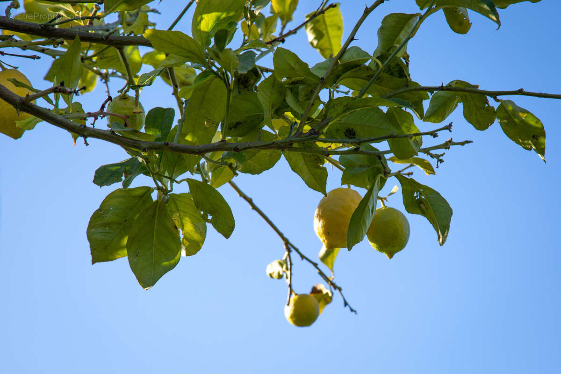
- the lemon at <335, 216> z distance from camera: 89.8 cm.
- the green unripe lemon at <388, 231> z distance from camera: 88.3 cm.
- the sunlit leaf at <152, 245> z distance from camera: 78.5 cm.
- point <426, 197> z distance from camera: 81.4 cm.
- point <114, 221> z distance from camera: 79.4 cm.
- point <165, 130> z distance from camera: 77.7 cm.
